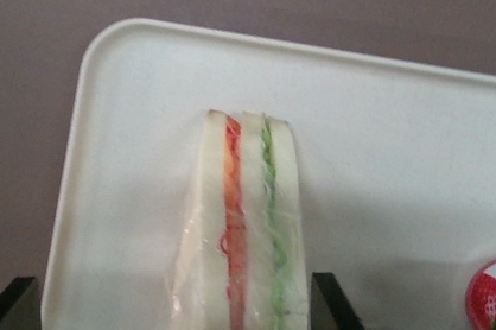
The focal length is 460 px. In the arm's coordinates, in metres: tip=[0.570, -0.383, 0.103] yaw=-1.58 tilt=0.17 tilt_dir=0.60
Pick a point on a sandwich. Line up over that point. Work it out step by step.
Sandwich: at (245, 260)
Where the gripper would land: (187, 227)
Offset right in the picture ≈ 0.025 m
Offset up in the picture ≈ -0.011 m
Picture right, in the arm's axes = (cos(yaw), sin(yaw)) = (cos(-1.58), sin(-1.58)) = (-0.009, -1.000)
Picture up, in the arm's axes = (-sin(yaw), cos(yaw)) = (1.000, -0.009)
Move = offset right · picture right + offset up · picture up = 0.025 · (-0.009, -1.000) + (-0.011) · (1.000, -0.009) = (-0.011, -0.025) m
Target = tip + move = (0.570, -0.383) + (-0.011, -0.025) = (0.559, -0.408) m
Distance to move = √((-0.011)² + (-0.025)²) = 0.027 m
Lined up already (within 0.02 m)? 0.027 ≥ 0.02, so no
